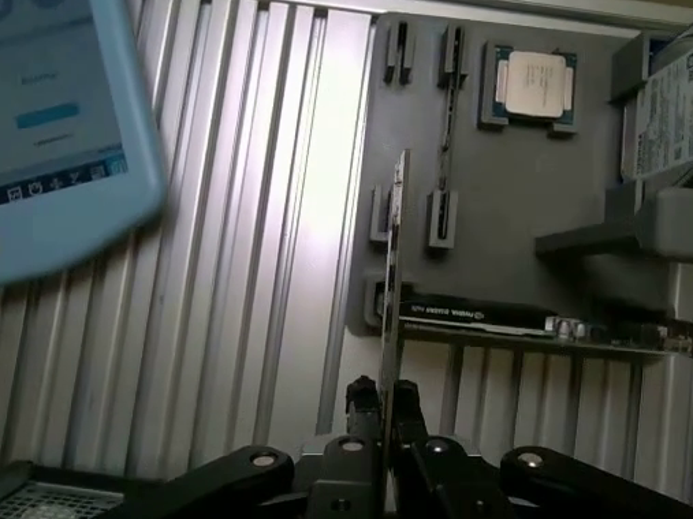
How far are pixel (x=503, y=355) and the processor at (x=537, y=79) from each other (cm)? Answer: 18 centimetres.
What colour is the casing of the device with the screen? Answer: The casing is light blue.
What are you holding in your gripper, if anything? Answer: A thin, flat board held edge-on
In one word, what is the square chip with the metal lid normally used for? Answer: Computing
